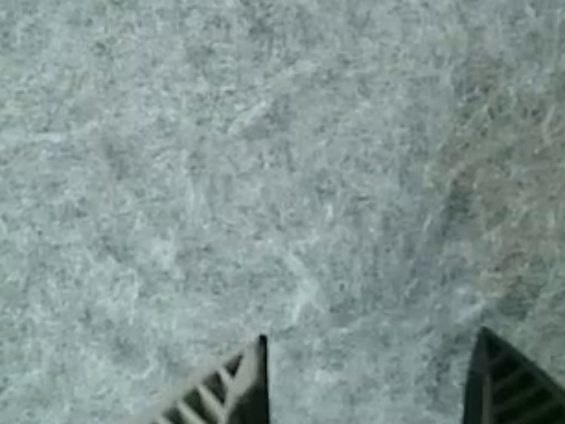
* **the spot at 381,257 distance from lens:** 20.0 centimetres.
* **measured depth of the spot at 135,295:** 21.1 centimetres.
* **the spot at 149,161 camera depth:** 21.7 centimetres.
